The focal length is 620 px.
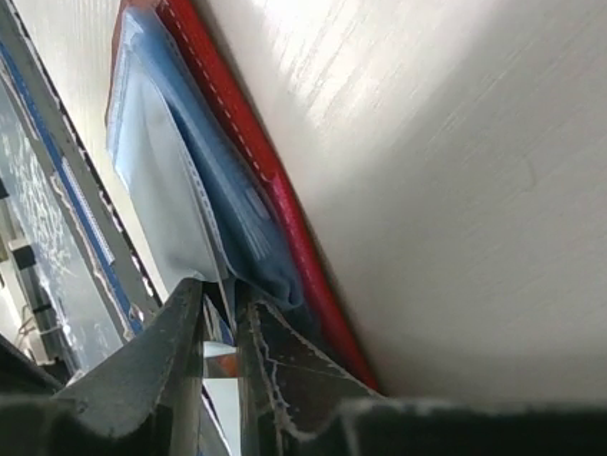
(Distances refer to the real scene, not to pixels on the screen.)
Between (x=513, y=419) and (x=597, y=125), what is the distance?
4.0 cm

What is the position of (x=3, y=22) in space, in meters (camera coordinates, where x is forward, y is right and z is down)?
(0.337, -0.173, -0.119)

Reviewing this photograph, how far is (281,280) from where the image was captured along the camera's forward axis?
125mm

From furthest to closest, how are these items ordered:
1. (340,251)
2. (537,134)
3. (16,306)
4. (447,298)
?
(16,306) → (340,251) → (447,298) → (537,134)

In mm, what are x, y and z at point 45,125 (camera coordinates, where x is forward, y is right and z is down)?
(344, -151, -60)

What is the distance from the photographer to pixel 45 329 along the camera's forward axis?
92.8 cm

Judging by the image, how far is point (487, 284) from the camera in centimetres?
8.7

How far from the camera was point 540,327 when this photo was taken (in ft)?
0.266

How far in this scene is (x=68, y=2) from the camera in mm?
213

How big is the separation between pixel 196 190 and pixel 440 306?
5.9 cm

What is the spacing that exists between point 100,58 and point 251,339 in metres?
0.137

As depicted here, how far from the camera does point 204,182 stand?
130 mm

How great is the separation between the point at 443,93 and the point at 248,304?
6.0 centimetres

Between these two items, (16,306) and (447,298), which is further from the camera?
(16,306)

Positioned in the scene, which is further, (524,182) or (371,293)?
(371,293)

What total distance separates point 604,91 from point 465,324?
41mm

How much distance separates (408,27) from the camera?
0.264ft

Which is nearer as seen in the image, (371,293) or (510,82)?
(510,82)

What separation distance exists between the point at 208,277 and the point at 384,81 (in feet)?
0.236

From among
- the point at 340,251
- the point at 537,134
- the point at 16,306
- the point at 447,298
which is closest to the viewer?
the point at 537,134

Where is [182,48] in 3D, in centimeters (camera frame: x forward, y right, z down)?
(12.6, -2.5, -3.7)

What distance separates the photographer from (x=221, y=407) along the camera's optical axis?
23.4 cm

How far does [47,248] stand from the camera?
0.566 m
